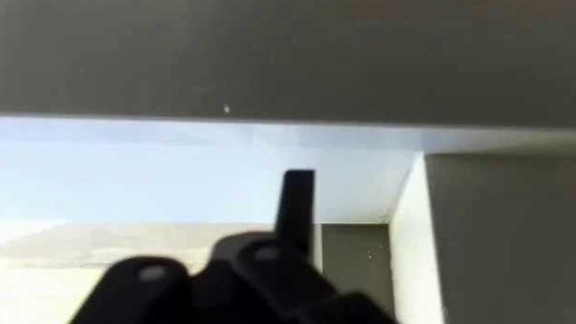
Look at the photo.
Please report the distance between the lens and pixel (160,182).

28.3 cm

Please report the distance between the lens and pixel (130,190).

29.0 cm

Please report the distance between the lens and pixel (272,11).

26.3 cm

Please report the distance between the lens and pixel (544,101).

25.3 cm

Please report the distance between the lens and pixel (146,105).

24.1 cm

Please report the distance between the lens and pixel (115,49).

25.0 cm

